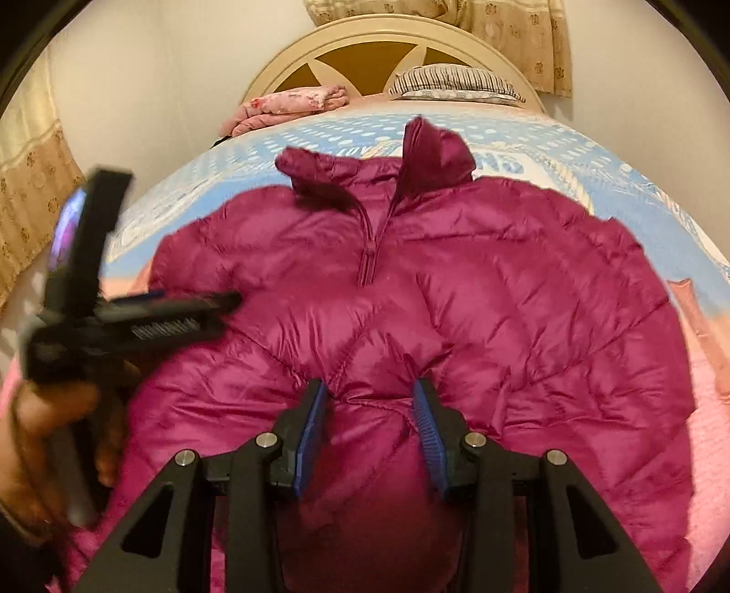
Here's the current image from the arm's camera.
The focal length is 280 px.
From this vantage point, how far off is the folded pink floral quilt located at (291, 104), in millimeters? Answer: The folded pink floral quilt located at (291, 104) sits about 887mm away.
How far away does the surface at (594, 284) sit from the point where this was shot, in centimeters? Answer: 12.9cm, roughly.
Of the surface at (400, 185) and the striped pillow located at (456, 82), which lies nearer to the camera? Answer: The surface at (400, 185), it seems.
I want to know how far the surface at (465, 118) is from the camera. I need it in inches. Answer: It's roughly 22.9in from the lens.
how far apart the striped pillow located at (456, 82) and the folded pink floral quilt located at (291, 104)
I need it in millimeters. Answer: Looks like 722mm.
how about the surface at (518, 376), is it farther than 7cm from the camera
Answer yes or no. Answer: yes
